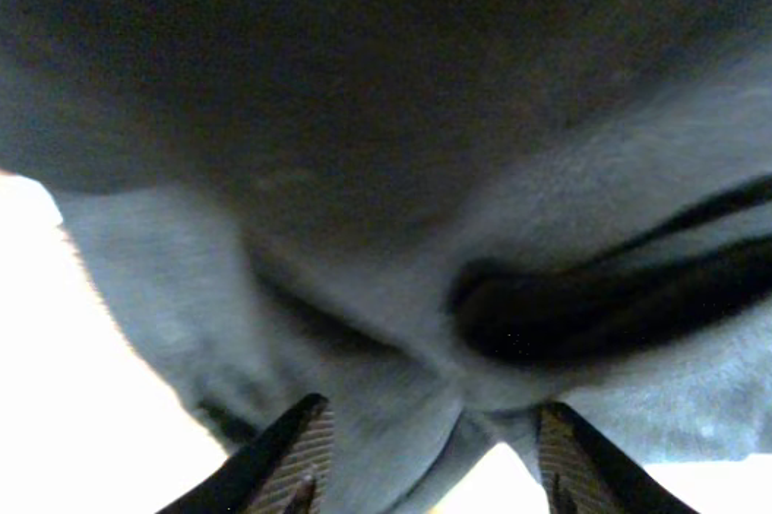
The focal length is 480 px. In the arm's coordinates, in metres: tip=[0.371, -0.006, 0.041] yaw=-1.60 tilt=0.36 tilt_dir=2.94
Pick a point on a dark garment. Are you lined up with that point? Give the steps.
Dark garment: at (452, 209)
Where the gripper would land: (442, 309)
Offset right in the picture ≈ 0.002 m
Offset up in the picture ≈ 0.028 m
Picture right, in the arm's axes = (cos(yaw), sin(yaw)) = (cos(-1.60), sin(-1.60)) = (-0.029, -1.000)
Picture up, in the arm's axes = (-sin(yaw), cos(yaw)) = (1.000, -0.029)
Move = offset right * picture right + offset up * picture up = 0.002 * (-0.029, -1.000) + 0.028 * (1.000, -0.029) = (0.028, -0.003) m
Target = tip + move = (0.371, -0.006) + (0.028, -0.003) = (0.399, -0.009) m
Distance to move = sqrt(0.028^2 + (-0.003)^2) = 0.028 m
Lined up (within 0.02 m)? 0.028 >= 0.02, so no
